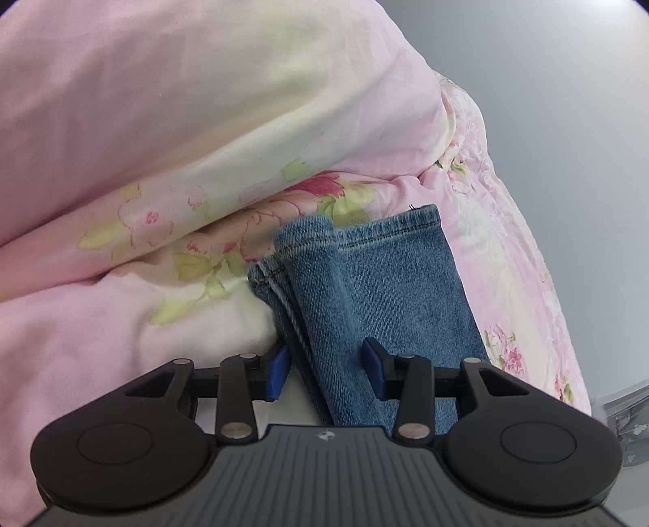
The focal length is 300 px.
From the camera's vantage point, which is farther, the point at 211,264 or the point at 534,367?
the point at 534,367

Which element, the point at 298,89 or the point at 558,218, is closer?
the point at 298,89

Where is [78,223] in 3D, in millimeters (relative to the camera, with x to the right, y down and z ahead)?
(-104, -20, 94)

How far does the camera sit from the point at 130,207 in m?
0.11

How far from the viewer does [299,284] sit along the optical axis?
0.458 feet

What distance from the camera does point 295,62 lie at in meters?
0.12

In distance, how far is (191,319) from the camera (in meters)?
0.12

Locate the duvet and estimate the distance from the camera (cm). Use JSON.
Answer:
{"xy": [183, 122], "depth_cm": 10.5}

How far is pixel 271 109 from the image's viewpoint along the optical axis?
0.13 m

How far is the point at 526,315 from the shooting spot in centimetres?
46.0

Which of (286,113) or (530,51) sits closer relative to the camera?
(286,113)

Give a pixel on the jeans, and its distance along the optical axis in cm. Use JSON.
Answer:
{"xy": [377, 291], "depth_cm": 19.0}

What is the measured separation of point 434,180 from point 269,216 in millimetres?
269

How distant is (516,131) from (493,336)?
1.35 m

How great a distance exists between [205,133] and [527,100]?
5.267ft

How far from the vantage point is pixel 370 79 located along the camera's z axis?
16.5 cm

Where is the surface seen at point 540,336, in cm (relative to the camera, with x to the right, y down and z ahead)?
(42.4, 13.0, 48.3)

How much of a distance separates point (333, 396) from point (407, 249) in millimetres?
124

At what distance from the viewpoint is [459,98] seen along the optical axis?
0.64 meters
